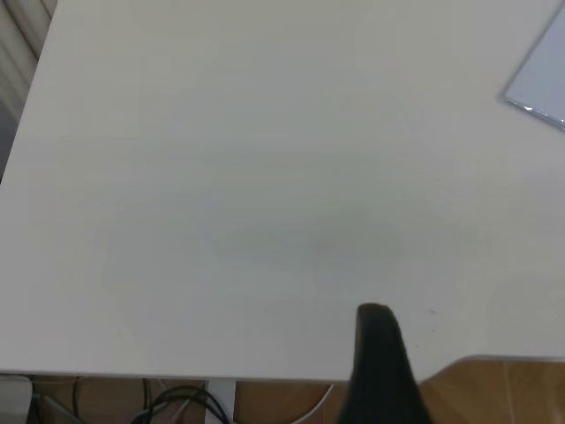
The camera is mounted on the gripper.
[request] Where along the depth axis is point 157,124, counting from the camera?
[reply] 56.4 centimetres
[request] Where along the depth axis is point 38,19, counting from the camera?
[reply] 70.8 centimetres
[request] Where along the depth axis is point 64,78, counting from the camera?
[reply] 59.6 centimetres
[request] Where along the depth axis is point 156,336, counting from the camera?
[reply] 45.8 centimetres
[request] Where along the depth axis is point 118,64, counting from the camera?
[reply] 60.2 centimetres
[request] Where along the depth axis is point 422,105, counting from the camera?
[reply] 56.5 centimetres
